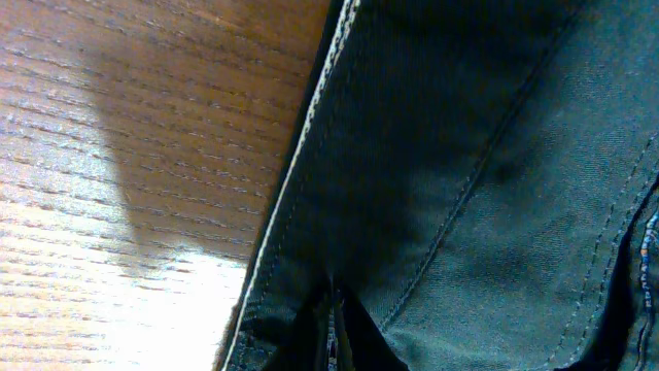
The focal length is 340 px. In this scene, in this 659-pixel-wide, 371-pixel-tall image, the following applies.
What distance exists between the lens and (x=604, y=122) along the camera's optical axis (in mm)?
88

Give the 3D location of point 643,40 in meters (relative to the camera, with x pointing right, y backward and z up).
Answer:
(0.077, -0.082, 0.036)

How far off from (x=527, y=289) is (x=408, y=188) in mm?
55

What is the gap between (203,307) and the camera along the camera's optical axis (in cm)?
9.1

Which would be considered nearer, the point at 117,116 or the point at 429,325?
the point at 117,116

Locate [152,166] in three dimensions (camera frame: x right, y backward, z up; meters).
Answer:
(-0.039, -0.072, 0.004)

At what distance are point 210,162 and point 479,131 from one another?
0.065m

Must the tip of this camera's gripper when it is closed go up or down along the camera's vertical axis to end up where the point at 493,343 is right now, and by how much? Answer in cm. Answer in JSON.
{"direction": "down", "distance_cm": 1.9}

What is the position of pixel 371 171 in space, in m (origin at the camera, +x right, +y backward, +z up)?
(0.009, -0.081, 0.004)

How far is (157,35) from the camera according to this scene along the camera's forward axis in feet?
0.205

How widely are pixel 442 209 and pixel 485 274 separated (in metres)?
0.027

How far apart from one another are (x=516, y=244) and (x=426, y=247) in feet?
0.092

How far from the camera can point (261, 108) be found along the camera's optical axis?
73 mm

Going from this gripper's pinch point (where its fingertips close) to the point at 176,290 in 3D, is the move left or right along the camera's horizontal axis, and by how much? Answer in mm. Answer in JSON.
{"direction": "left", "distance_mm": 39}

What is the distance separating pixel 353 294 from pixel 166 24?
7.3 cm

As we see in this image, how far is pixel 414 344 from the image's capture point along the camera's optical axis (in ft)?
0.344

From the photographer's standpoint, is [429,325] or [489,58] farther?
[429,325]

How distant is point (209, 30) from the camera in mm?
64

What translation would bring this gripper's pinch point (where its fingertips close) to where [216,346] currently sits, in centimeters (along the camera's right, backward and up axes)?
(-3.3, -0.3, -1.4)

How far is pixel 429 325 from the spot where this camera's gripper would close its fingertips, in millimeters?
33

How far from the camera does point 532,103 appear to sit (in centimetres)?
8.3

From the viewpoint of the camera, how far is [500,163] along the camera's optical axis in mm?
87

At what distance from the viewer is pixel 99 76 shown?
63 millimetres

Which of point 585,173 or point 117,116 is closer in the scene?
point 117,116
